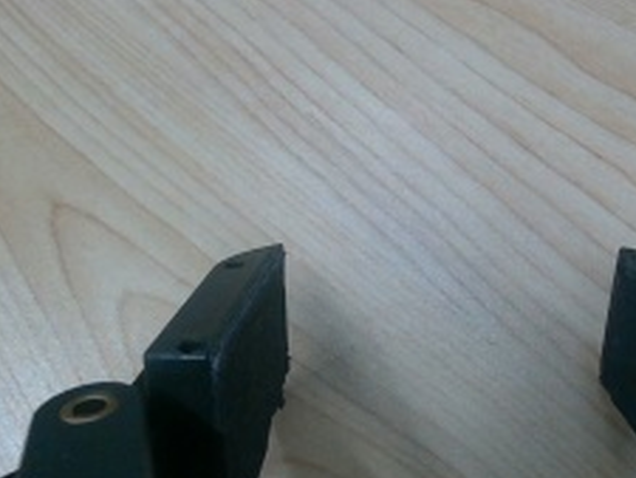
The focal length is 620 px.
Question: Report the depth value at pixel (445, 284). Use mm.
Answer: Around 118 mm.

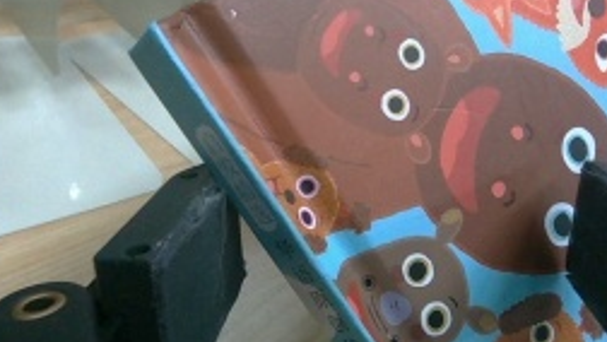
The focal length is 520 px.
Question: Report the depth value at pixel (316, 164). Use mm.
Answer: Around 96 mm.

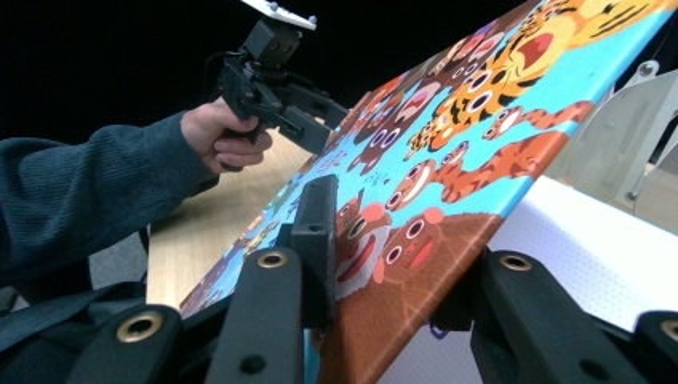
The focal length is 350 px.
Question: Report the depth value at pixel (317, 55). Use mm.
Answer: Around 770 mm.

